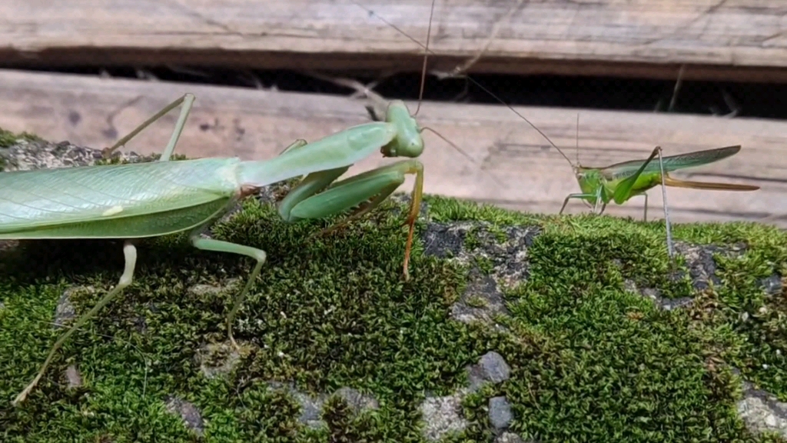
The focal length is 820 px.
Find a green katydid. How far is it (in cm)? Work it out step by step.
Location: (645, 180)
Edge pixels: (563, 200), (757, 186)
Apparent size = sqrt((757 - 563)^2 + (200 - 186)^2) = 195 px
Actual size: about 3.5 cm
Distance from the camera = focal length * actual size / apparent size = 820 * 3.5 / 195 = 14.7 cm
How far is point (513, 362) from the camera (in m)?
0.11
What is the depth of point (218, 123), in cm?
16.7
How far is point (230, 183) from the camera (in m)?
0.11
